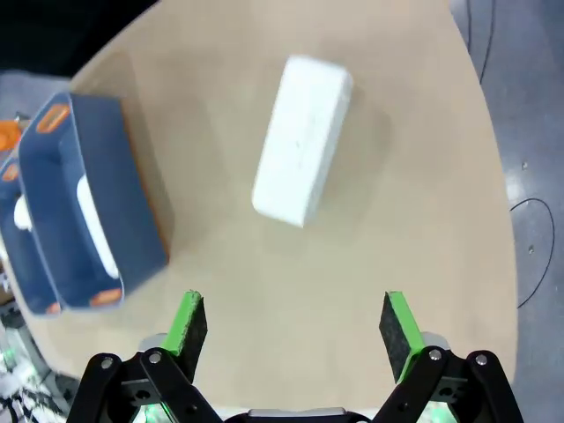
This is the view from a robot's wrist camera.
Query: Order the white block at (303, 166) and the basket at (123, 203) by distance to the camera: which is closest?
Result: the white block
